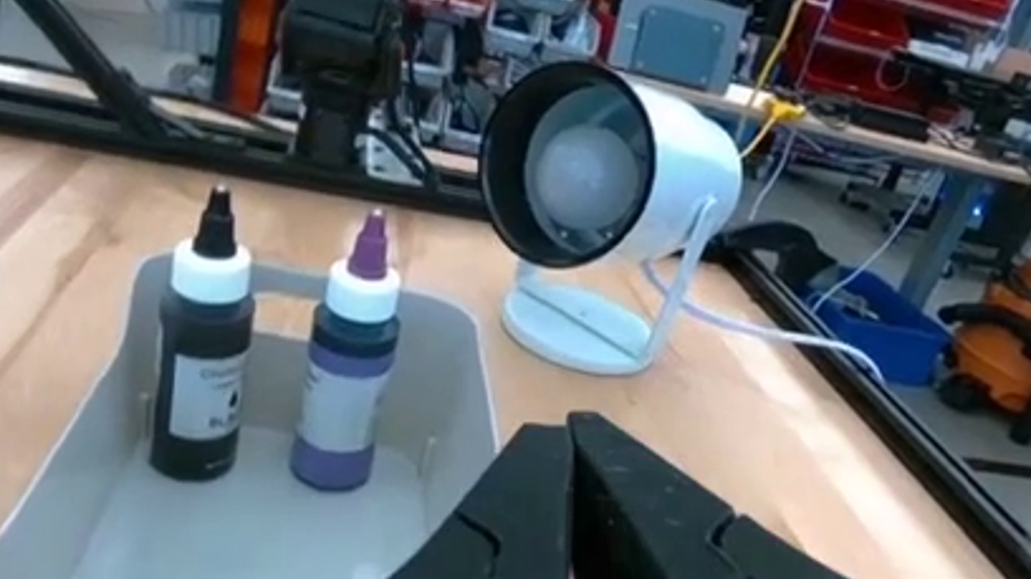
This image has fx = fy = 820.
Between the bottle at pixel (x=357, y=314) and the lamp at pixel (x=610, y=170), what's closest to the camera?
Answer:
the bottle
